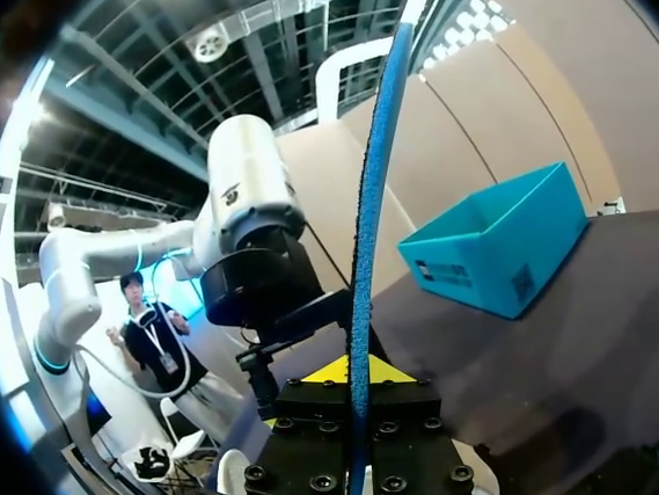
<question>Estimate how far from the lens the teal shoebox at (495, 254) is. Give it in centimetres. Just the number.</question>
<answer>26.1</answer>
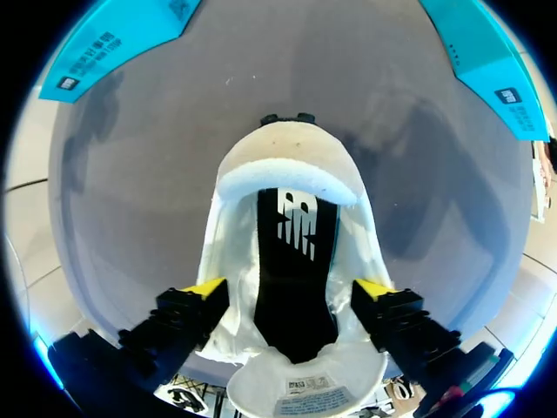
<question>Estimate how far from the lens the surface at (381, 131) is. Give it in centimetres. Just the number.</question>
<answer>15.7</answer>
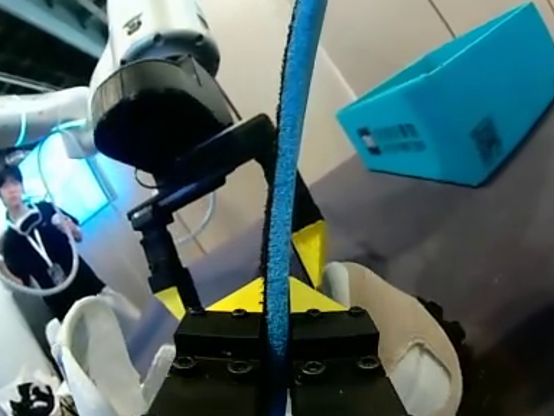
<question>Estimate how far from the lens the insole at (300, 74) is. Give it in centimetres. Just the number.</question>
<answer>7.3</answer>
